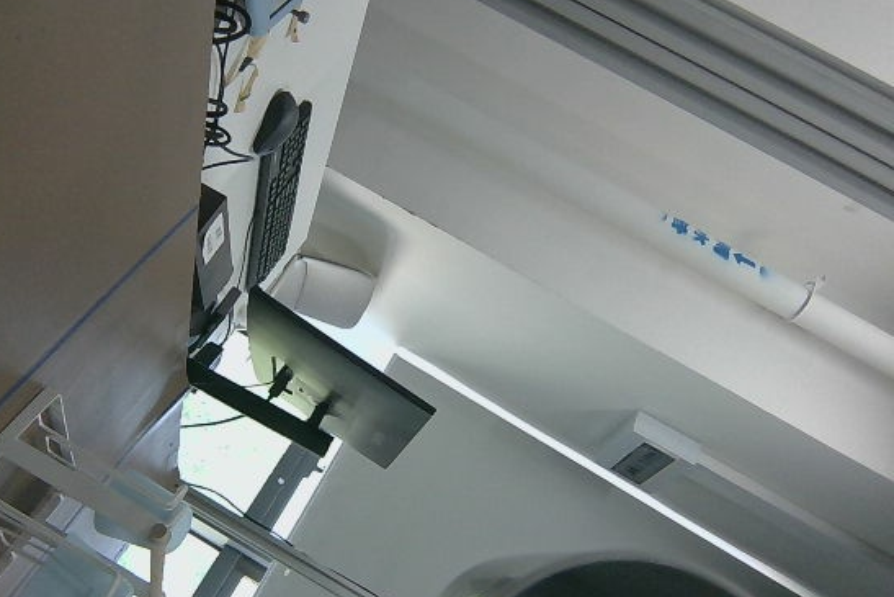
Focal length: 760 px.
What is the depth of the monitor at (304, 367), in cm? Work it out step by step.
Real size: about 31.2 cm
Endpoints: (247, 328), (409, 439)
Size in the image = sqrt((409 - 247)^2 + (439 - 328)^2) = 196 px
Distance from the camera = focal length * real size / size in the image = 760 * 31.2 / 196 = 121.0 cm
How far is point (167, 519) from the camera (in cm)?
74.5
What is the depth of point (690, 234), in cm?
246.1
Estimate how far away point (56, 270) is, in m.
0.62
